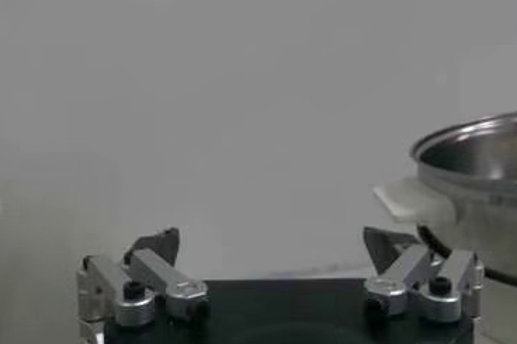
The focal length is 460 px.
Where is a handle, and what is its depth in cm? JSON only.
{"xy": [410, 201], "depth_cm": 36.2}
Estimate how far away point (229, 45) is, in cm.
67.5
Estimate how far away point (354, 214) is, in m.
0.696
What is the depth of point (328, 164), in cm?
68.7
